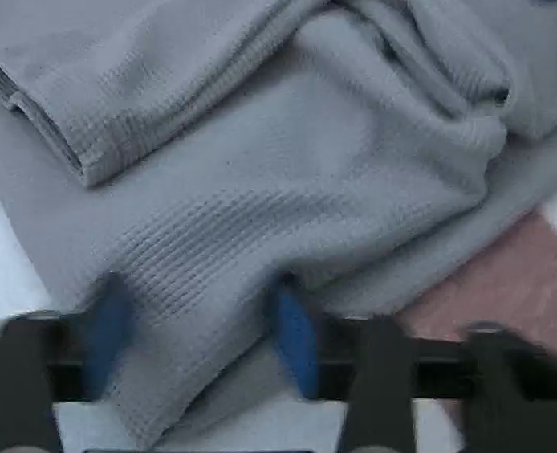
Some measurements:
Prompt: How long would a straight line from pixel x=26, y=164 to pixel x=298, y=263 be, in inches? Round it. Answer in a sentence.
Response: Between pixel x=26, y=164 and pixel x=298, y=263, the distance is 4 inches.

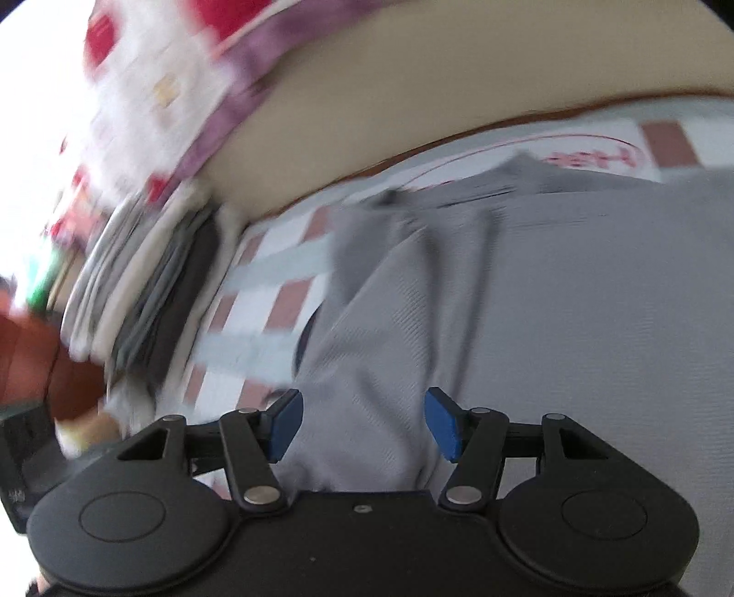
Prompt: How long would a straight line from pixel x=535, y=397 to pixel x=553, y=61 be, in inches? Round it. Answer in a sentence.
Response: Between pixel x=535, y=397 and pixel x=553, y=61, the distance is 12 inches.

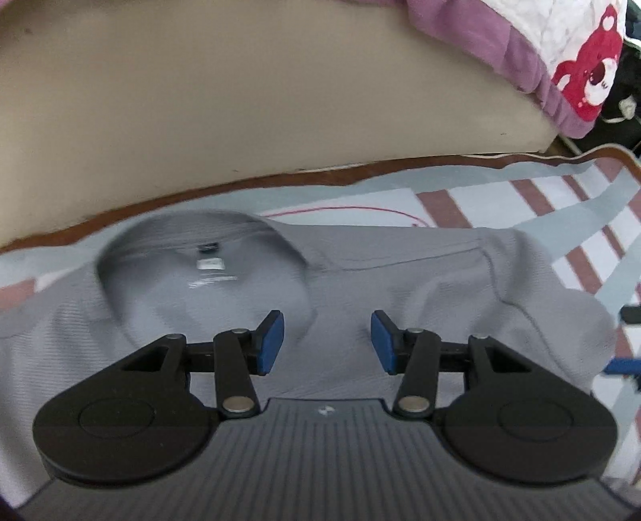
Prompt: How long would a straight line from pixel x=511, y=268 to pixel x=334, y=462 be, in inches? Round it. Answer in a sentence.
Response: Between pixel x=511, y=268 and pixel x=334, y=462, the distance is 8 inches.

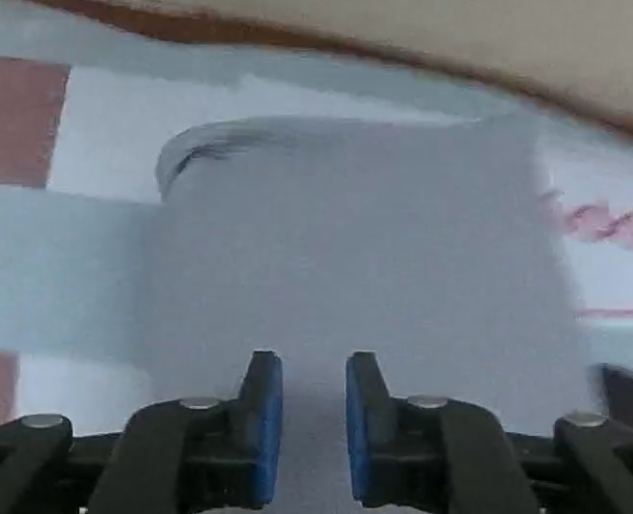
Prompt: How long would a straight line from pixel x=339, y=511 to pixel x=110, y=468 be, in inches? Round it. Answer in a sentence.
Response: Between pixel x=339, y=511 and pixel x=110, y=468, the distance is 3 inches.

